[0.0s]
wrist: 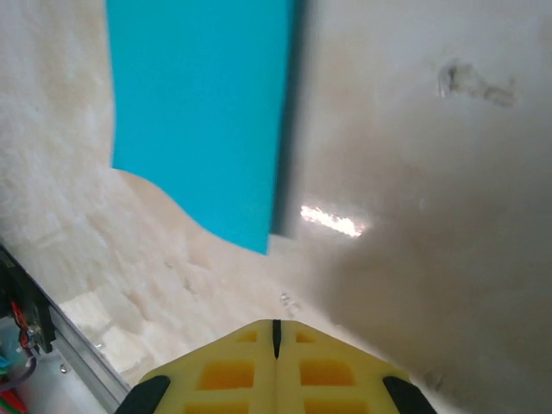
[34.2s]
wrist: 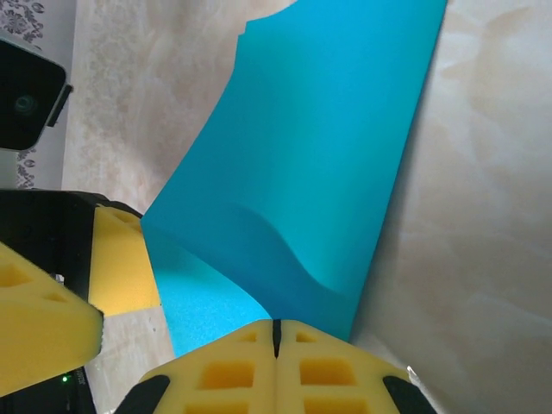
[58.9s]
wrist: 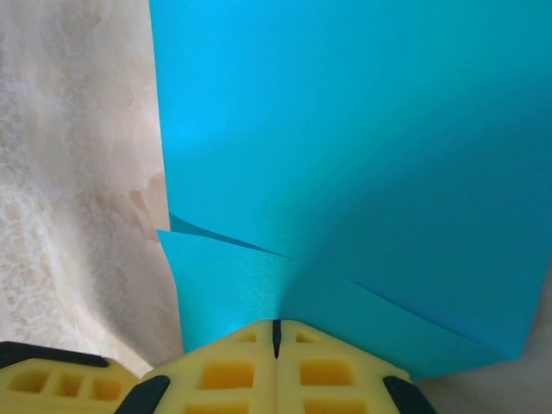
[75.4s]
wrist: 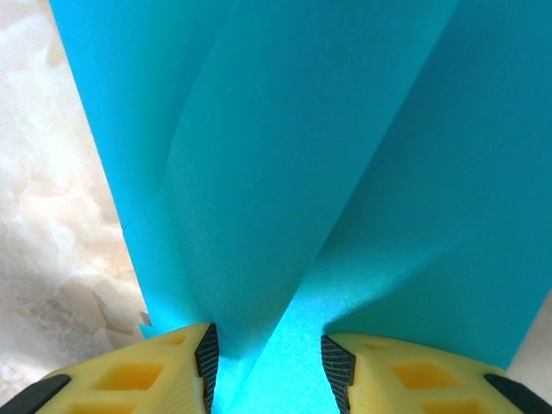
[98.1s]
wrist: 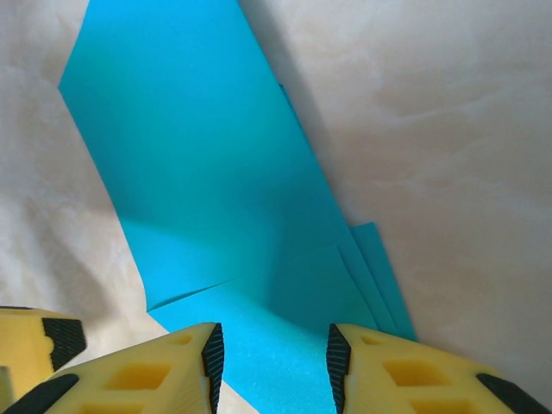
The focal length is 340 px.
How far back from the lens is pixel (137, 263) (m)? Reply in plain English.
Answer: The photo places pixel (137, 263) at a depth of 0.140 m.
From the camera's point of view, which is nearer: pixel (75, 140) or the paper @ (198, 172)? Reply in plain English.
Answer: When pixel (75, 140) and the paper @ (198, 172) are compared by distance to the camera, the closer is the paper @ (198, 172).
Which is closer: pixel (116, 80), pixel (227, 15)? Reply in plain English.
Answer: Between pixel (116, 80) and pixel (227, 15), the lens is nearest to pixel (227, 15).
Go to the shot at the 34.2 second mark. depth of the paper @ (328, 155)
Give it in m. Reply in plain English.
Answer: The paper @ (328, 155) has a depth from the camera of 0.107 m.
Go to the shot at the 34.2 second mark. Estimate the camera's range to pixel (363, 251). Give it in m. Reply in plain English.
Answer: Pixel (363, 251) is at a depth of 0.099 m.
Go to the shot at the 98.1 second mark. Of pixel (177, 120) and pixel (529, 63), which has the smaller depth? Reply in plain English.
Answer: Of pixel (177, 120) and pixel (529, 63), the camera is closer to pixel (529, 63).
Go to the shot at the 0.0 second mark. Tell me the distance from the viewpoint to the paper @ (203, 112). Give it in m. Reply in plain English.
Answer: Looking through the camera, the paper @ (203, 112) is about 0.110 m away.
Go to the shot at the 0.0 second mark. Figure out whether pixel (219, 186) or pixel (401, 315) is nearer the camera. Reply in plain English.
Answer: Looking at pixel (401, 315) and pixel (219, 186), the camera sits closer to pixel (401, 315).
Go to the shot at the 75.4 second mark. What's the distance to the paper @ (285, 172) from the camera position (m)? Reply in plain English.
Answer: In camera coordinates, the paper @ (285, 172) has a depth of 0.066 m.
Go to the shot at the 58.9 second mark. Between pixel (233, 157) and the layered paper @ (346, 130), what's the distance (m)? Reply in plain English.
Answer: A straight line from pixel (233, 157) to the layered paper @ (346, 130) would be 0.035 m long.
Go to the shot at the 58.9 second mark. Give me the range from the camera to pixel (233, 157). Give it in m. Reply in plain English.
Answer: Seen from the camera, pixel (233, 157) lies at a depth of 0.092 m.
